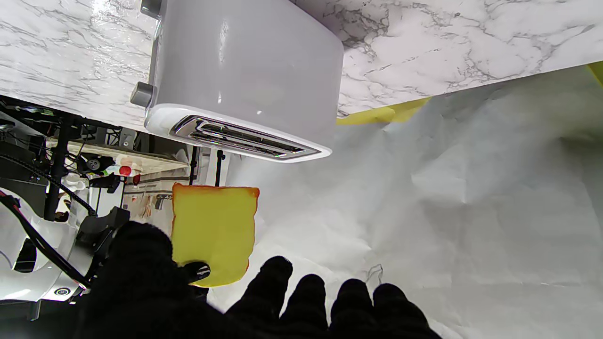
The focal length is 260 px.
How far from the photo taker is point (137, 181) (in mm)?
2583

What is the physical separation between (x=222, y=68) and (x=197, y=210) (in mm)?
174

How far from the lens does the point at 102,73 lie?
20.51 inches

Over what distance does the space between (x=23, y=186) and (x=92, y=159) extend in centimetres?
57.3

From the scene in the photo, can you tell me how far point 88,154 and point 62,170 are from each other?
438 millimetres

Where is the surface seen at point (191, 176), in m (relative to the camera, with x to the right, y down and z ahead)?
(-0.688, -0.025, 1.694)

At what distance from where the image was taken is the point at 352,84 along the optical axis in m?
0.483

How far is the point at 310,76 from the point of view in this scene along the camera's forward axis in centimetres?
29.9

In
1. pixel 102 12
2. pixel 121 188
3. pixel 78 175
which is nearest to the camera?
pixel 102 12

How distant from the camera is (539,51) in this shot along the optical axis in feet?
1.137

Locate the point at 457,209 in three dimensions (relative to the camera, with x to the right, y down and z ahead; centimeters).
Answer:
(44.3, 8.1, 70.2)

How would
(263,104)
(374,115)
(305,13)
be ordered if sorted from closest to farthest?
(263,104) → (305,13) → (374,115)

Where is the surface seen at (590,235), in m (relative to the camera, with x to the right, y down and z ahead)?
(0.581, 0.109, 0.494)

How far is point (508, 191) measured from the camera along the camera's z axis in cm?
63.0

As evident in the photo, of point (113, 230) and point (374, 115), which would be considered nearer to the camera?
point (113, 230)

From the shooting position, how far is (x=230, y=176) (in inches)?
45.54

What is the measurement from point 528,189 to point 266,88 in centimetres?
67.9

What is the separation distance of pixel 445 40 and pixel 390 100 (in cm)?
19.0

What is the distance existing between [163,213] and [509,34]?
2137 mm

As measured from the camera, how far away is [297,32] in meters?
0.287

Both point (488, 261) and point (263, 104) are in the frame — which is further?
point (488, 261)

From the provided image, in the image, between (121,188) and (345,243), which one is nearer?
(345,243)

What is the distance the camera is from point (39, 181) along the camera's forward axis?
1108 millimetres
